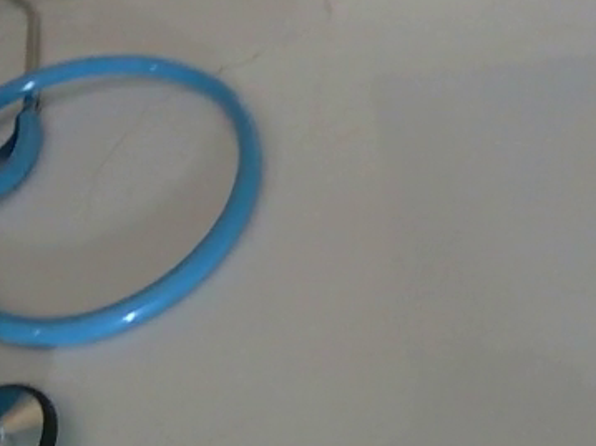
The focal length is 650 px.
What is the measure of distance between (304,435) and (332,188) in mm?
99

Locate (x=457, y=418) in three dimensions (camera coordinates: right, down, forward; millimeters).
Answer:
(44, 54, 174)

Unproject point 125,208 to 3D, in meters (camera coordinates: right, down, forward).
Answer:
(-0.065, -0.005, 0.255)

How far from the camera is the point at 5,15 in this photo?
37.9cm

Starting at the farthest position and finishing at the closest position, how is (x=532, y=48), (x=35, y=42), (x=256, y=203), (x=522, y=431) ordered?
1. (x=35, y=42)
2. (x=532, y=48)
3. (x=256, y=203)
4. (x=522, y=431)

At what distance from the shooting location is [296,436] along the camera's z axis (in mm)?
178

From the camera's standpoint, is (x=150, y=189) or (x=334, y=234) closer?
(x=334, y=234)

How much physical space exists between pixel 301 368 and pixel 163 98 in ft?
0.514

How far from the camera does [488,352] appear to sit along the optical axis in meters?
0.187

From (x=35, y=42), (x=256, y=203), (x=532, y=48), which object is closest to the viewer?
(x=256, y=203)

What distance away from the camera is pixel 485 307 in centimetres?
19.7

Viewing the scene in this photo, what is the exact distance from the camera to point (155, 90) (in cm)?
30.5

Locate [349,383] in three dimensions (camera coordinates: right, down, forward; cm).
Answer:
(1.5, 4.7, 18.7)

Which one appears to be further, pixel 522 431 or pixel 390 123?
pixel 390 123

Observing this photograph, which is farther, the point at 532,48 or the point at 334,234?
the point at 532,48

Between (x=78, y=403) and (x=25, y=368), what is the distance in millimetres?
25

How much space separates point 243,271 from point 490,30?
0.168 m

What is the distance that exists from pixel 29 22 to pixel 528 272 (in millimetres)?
296

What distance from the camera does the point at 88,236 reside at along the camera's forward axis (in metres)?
0.247

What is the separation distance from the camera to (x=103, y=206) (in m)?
0.257

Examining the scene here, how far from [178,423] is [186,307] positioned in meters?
0.042

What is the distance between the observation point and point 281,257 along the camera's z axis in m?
0.225

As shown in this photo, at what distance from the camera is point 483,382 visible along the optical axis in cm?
18.0
